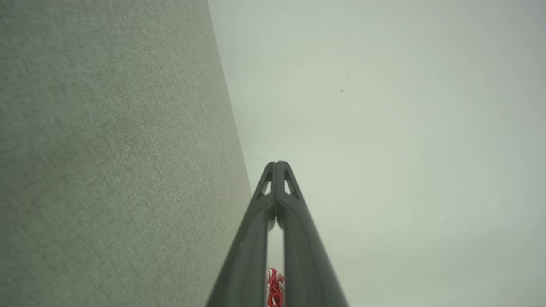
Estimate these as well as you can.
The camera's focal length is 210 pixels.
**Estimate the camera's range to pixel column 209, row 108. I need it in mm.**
307 millimeters.

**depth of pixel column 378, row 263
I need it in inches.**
32.0 inches.

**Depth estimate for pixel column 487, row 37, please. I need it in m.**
0.435 meters.

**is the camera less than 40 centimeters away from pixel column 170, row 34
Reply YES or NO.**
YES.

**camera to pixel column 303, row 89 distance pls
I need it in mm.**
544 millimeters.

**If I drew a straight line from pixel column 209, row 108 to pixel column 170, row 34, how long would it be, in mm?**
107 millimeters.

